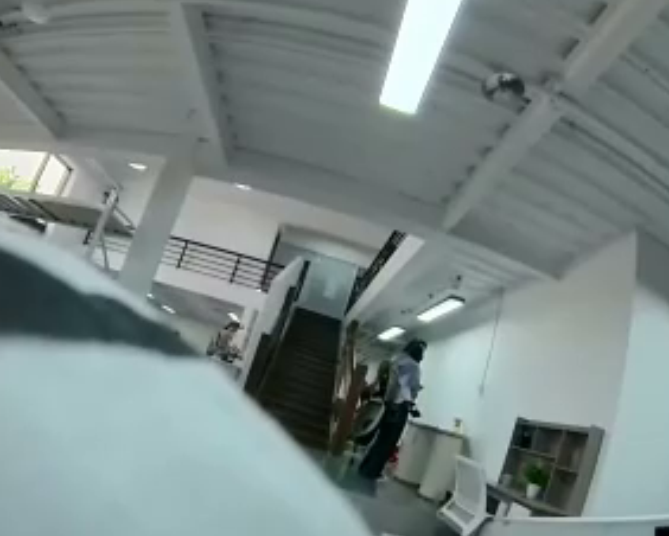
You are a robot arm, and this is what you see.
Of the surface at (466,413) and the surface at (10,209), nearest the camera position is the surface at (10,209).
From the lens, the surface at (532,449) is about 2.50 metres away.
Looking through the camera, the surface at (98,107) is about 2.94 metres away.
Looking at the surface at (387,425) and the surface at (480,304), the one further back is the surface at (480,304).
